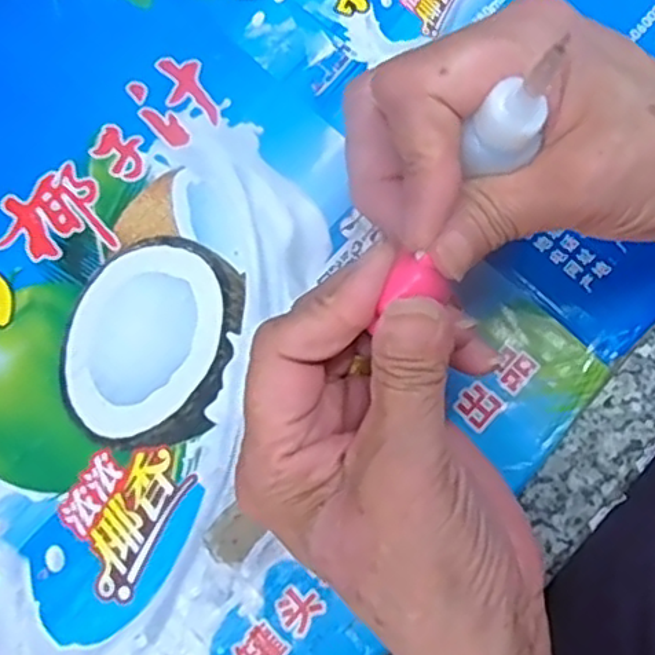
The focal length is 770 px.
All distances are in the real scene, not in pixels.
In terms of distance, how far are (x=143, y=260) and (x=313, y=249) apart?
0.07 metres

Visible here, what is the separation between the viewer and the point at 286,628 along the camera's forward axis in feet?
0.93

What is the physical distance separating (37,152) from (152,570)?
0.17 meters

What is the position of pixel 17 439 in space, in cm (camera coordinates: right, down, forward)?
(-11.4, 4.1, 30.5)

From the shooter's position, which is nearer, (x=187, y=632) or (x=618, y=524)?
(x=187, y=632)

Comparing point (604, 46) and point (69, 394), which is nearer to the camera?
point (604, 46)

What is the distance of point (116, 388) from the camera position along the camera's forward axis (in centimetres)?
30.5

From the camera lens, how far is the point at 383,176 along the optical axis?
0.22 meters

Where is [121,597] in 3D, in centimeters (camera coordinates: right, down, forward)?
(-7.2, 9.5, 29.1)

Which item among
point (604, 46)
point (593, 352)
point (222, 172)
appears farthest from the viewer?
point (222, 172)

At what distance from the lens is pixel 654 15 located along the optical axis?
0.30m

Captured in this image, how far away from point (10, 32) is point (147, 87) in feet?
0.21

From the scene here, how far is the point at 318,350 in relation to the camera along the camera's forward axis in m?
0.22

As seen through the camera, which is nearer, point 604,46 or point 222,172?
point 604,46

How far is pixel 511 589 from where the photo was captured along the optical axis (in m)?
0.22

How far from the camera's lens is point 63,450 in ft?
0.99

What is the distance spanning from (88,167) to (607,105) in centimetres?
21.4

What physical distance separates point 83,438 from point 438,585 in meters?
0.16

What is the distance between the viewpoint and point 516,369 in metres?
0.28

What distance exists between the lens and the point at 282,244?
304mm

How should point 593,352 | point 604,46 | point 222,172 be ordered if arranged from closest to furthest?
1. point 604,46
2. point 593,352
3. point 222,172

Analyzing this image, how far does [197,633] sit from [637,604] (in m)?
0.17

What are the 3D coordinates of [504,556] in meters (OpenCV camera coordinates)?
(0.050, 0.064, 0.215)
